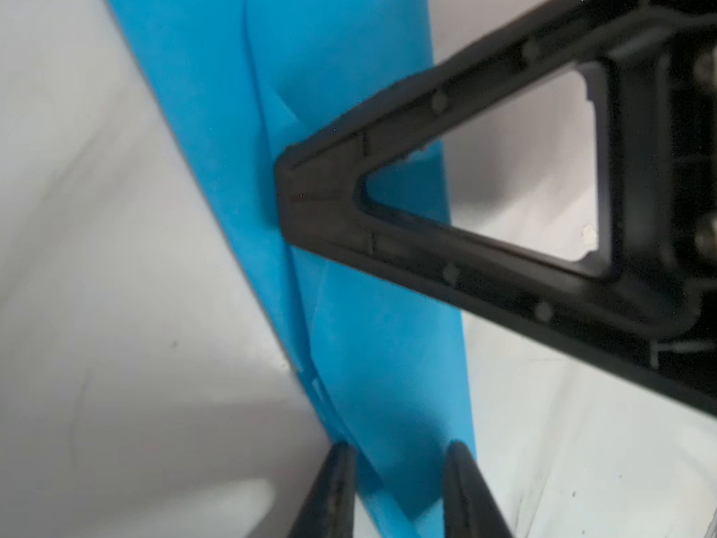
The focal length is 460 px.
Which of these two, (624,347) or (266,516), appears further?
(266,516)

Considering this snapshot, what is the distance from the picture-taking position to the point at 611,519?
0.175 meters

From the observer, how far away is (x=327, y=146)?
7.7 centimetres

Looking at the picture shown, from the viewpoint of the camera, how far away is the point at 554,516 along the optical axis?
15.3cm

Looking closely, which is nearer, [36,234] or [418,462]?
[36,234]

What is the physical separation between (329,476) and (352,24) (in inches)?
3.19

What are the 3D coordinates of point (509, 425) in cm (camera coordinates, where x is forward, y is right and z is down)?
(13.5, 4.4, 4.1)

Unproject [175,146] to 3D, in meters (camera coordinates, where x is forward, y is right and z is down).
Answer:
(0.078, -0.030, -0.019)

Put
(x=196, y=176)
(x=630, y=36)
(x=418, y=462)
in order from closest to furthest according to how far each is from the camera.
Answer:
(x=630, y=36) → (x=196, y=176) → (x=418, y=462)

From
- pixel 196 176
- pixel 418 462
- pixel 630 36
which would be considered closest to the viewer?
pixel 630 36

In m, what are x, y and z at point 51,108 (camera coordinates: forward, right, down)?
(0.067, -0.043, -0.022)

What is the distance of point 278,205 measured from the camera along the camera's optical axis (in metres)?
0.083

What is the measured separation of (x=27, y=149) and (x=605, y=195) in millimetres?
91

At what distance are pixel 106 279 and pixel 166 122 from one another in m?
0.025

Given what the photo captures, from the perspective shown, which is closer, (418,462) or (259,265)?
(259,265)

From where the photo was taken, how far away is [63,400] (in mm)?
75

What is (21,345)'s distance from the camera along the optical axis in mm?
71

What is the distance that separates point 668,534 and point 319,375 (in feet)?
0.655

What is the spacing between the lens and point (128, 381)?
7.9cm

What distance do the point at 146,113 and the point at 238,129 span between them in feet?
0.048

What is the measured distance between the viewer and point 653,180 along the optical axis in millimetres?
66

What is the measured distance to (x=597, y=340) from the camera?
2.66 inches

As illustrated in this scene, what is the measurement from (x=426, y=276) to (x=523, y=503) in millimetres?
98
